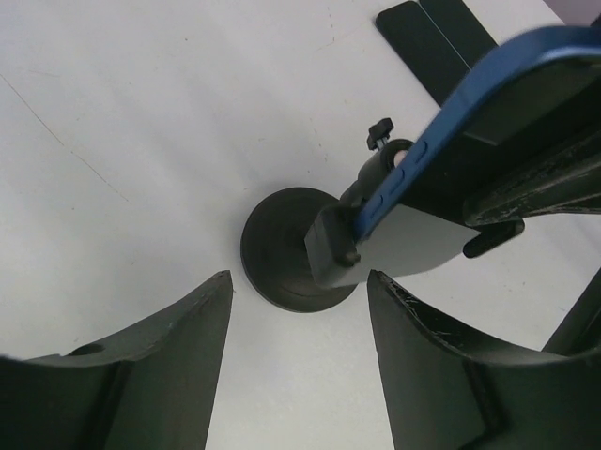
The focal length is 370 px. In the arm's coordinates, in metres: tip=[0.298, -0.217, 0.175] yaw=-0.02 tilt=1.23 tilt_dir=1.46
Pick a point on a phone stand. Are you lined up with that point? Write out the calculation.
Phone stand: at (282, 249)
Spot straight below the gripper: (252, 314)
Gap right in the image ≈ 0.021 m
Gap up in the image ≈ 0.051 m
Image right, in the arm's axes = (cos(yaw), sin(yaw)) = (cos(-0.02), sin(-0.02)) = (1.000, -0.020)
Image up, in the arm's axes = (-sin(yaw), cos(yaw)) = (0.020, 1.000)
Move = gap right × image right + gap up × image up = 0.021 × (1.000, -0.020) + 0.051 × (0.020, 1.000) = (0.022, 0.051) m
Goal = tip + move = (0.298, -0.217) + (0.022, 0.051) = (0.320, -0.166) m
Distance to move = √(0.022² + 0.051²) = 0.056 m
Lined up (within 0.02 m)? 0.056 ≥ 0.02, so no
